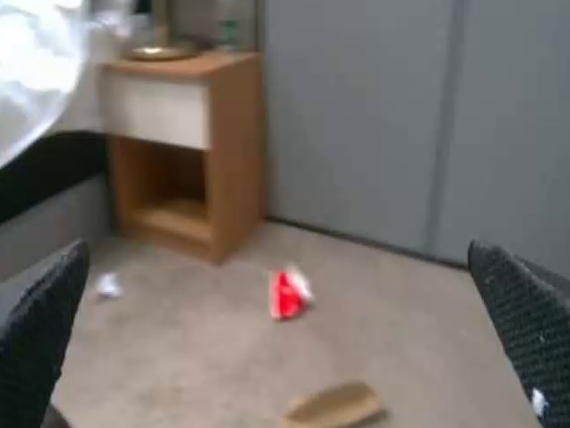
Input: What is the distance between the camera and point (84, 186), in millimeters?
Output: 1314 mm
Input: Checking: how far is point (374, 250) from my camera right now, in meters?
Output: 1.442 m
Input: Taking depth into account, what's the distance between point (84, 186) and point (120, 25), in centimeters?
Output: 40.5 cm
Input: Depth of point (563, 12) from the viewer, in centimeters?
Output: 109.5 cm
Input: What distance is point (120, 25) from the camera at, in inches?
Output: 53.4 in
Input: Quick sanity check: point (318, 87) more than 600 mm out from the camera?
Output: Yes
